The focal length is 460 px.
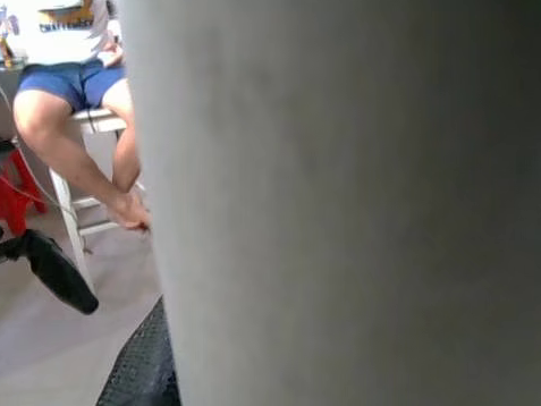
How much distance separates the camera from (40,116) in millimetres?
1210

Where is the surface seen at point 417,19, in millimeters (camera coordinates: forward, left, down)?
(42, -13, -17)

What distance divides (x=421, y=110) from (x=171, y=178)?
0.093 ft

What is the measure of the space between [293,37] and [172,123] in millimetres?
16

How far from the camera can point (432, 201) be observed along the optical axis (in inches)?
1.80

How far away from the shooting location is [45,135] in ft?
4.015

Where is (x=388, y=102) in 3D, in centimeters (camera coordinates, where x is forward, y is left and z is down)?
(4.4, -1.1, -1.0)

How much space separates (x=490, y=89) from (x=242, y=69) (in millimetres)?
24

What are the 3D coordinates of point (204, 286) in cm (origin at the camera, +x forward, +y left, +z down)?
(5.5, 0.8, 1.0)

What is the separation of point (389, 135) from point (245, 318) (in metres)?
0.026

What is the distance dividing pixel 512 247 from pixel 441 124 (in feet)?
0.050

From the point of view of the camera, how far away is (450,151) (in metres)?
0.044

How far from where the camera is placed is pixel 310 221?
0.048m

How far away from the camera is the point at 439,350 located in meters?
0.051

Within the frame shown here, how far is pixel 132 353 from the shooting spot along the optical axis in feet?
0.222

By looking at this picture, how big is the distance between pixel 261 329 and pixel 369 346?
0.49 inches

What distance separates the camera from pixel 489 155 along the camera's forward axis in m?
0.044

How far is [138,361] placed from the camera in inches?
2.60
